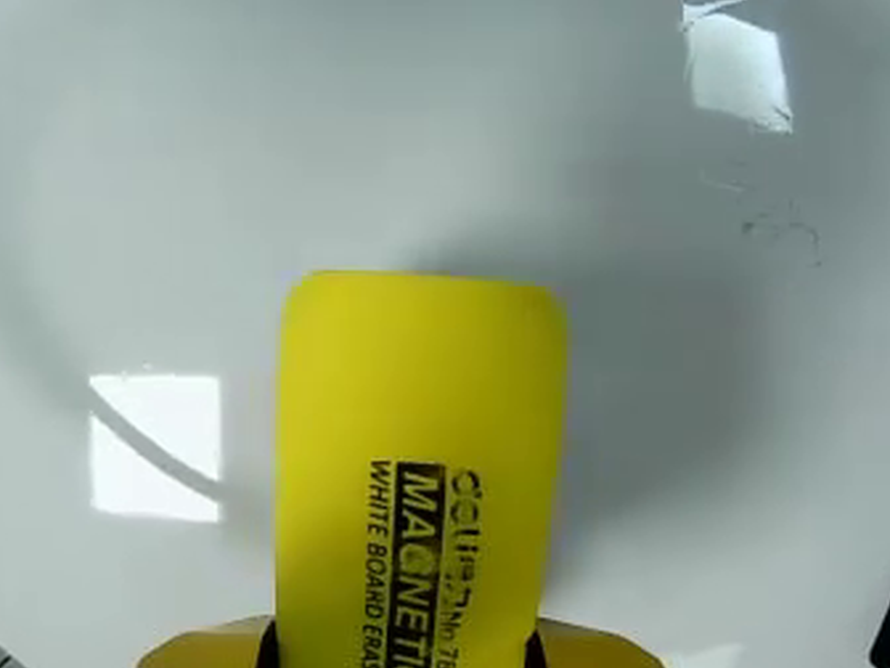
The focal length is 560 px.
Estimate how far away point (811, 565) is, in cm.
16.9
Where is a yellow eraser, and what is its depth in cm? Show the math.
Location: (419, 430)
Edge pixels: (276, 533), (543, 548)
Size in the image = √((543 − 276)² + (548 − 533)²) = 267 px
Real size ≈ 4.4 cm
Depth = focal length × real size / size in the image = 560 × 4.4 / 267 = 9.2 cm
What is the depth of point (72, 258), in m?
0.150
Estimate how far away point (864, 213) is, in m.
0.156
